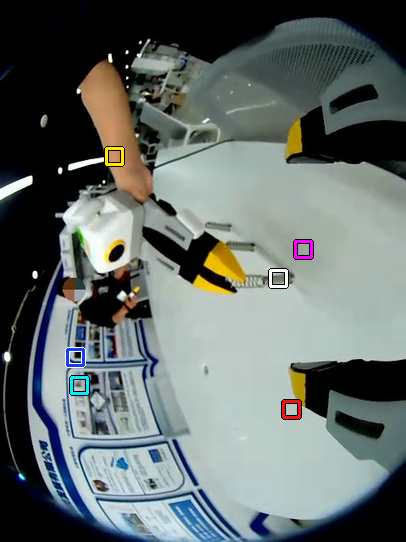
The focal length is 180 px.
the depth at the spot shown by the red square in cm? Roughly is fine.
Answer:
Roughly 21 centimetres from the viewpoint.
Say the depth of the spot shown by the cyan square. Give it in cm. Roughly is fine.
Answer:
Around 136 centimetres.
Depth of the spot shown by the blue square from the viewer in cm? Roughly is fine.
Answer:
162 centimetres, roughly.
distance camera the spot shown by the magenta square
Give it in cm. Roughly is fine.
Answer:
It's roughly 23 centimetres from the lens.
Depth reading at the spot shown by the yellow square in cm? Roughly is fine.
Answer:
The camera is 19 centimetres from the spot shown by the yellow square.
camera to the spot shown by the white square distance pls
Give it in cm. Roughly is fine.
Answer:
Close to 23 centimetres.
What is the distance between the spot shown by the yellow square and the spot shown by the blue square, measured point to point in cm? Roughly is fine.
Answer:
My estimate is 252 centimetres.
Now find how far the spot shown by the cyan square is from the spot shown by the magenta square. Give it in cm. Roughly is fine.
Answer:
Close to 246 centimetres.
